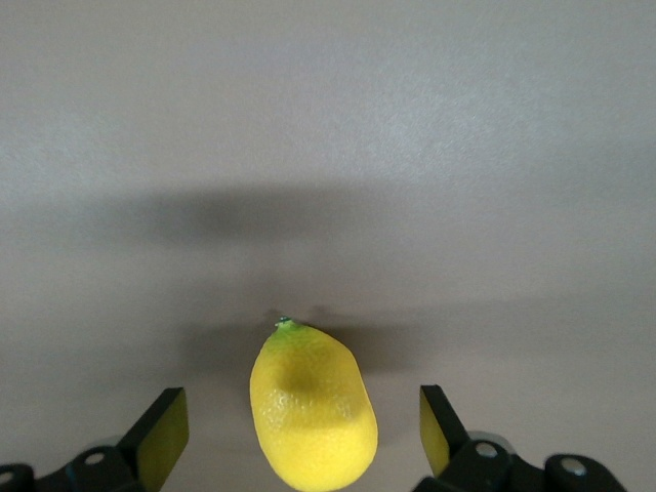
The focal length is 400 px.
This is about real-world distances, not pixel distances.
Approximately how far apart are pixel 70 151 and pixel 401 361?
0.22 m

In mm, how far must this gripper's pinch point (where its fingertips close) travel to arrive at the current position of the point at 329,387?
26

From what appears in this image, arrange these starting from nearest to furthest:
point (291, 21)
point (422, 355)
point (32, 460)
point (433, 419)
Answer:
point (433, 419) < point (291, 21) < point (422, 355) < point (32, 460)

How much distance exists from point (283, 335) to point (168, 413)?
0.08m

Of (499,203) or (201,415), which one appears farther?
(201,415)

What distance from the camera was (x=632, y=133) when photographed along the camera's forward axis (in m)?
0.20

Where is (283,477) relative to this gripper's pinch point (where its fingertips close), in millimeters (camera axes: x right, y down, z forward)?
(-13, 55, 32)

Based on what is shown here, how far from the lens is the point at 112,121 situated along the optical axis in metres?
0.21

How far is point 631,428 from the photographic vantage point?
0.781 feet

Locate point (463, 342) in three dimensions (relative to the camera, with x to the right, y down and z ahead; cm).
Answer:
(7.8, 5.5, 23.0)

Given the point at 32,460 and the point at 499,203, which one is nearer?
the point at 499,203

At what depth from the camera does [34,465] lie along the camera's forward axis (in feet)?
0.83

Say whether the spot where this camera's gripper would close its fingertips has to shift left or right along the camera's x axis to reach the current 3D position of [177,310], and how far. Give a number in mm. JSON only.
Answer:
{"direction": "left", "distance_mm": 78}

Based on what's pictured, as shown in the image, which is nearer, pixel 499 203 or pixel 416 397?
pixel 499 203

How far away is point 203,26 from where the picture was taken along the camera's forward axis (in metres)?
0.20

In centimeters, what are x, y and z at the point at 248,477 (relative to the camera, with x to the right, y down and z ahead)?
(-5.2, 14.7, 25.2)

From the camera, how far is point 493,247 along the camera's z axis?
21.8cm

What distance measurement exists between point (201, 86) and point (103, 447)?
0.17m

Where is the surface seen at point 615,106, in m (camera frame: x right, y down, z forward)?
(0.147, -0.073, 0.202)

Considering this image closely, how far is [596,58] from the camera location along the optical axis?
0.649 feet

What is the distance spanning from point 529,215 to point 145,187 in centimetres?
21.0

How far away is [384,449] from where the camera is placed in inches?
9.65

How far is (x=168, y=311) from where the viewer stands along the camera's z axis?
0.755 feet

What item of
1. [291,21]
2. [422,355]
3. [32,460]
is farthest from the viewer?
[32,460]

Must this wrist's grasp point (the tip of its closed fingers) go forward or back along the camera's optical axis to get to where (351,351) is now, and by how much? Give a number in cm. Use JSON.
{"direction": "forward", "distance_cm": 6.9}

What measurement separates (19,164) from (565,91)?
0.29m
